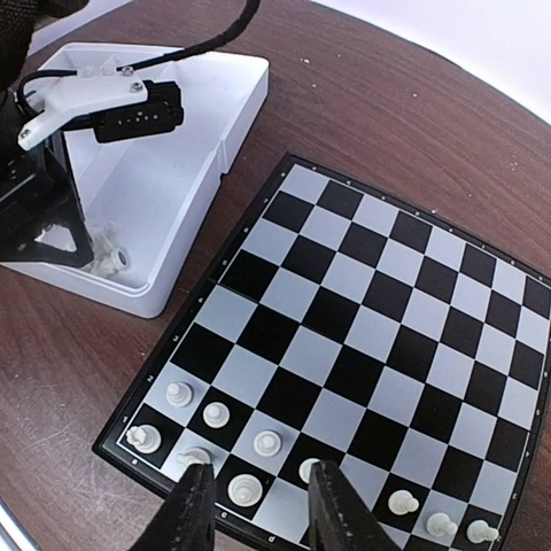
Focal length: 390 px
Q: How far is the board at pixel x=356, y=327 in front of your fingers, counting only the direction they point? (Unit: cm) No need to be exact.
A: 16 cm
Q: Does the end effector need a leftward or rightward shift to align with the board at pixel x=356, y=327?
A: Right
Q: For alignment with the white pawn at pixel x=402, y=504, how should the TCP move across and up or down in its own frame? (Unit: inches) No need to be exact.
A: 3 in right, 5 in down
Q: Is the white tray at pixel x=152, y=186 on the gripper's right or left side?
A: Left
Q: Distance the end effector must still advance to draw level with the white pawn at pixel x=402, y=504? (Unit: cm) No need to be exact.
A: 6 cm
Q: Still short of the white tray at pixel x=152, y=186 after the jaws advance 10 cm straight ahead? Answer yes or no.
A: Yes
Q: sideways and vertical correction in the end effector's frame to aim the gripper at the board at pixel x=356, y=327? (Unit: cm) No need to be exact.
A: 7 cm right, 5 cm down
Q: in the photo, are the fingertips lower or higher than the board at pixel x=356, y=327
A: Lower
